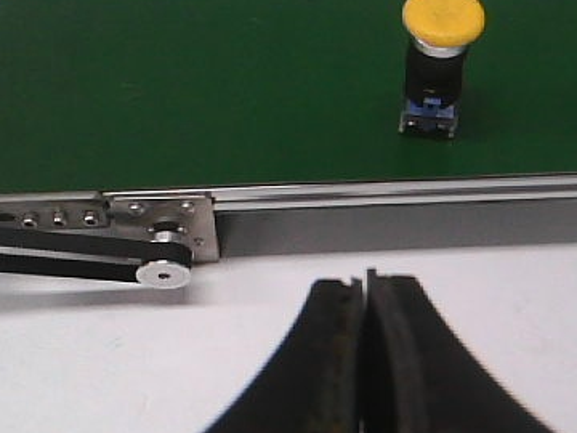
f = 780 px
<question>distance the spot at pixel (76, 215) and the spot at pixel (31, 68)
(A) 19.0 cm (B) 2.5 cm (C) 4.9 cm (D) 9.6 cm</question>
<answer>D</answer>
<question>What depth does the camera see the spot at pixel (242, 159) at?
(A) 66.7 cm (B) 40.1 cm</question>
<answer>B</answer>
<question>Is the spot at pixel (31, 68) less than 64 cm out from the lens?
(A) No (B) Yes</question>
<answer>B</answer>
